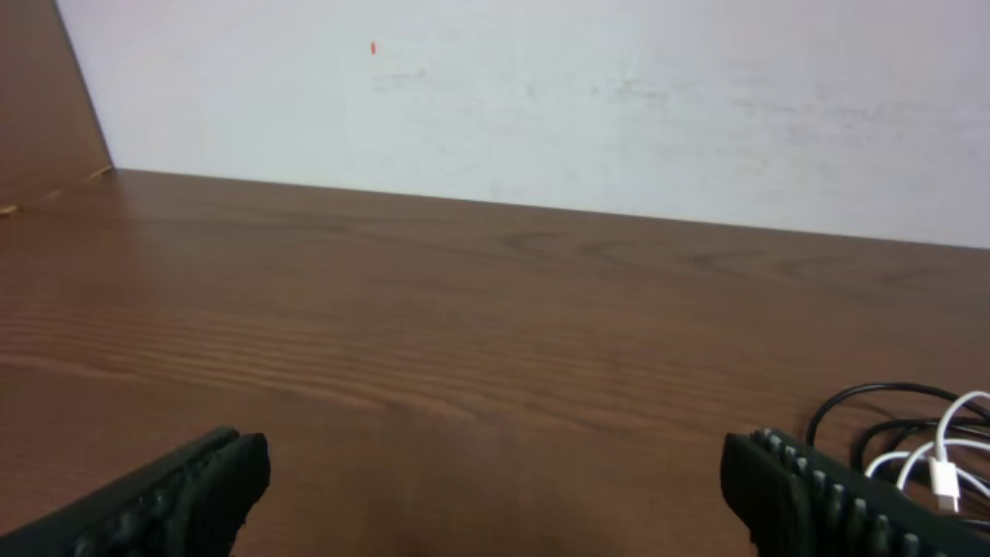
> Measure the sideways offset of the plug from the jaws.
22.8 centimetres to the right
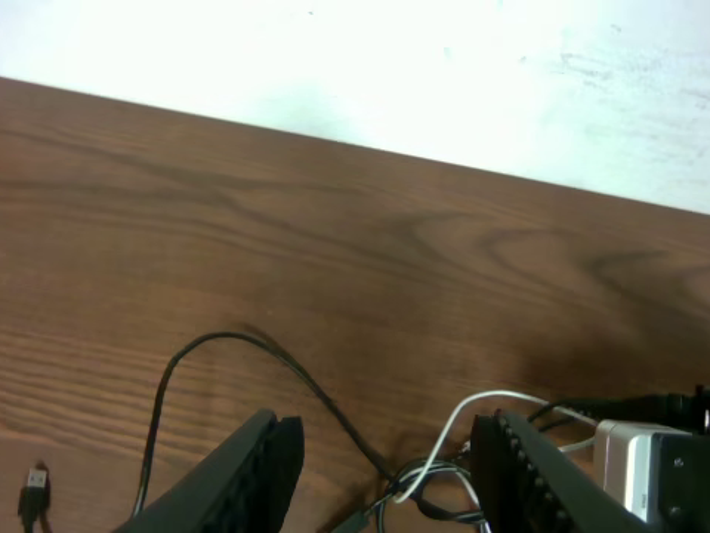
> Measure the sideways offset of the black plug at pixel x=34, y=495 from the jaws.
24.7 centimetres to the left
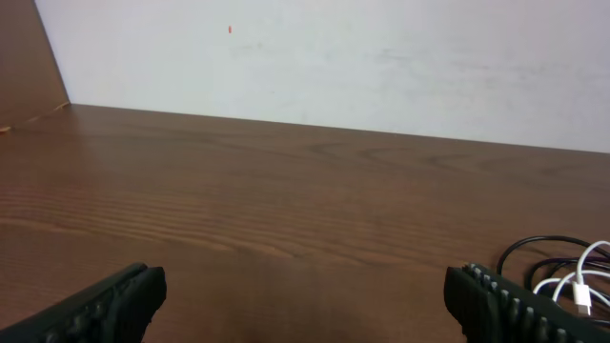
> Measure the sideways offset of the plug from the jaws.
22.8 centimetres to the right
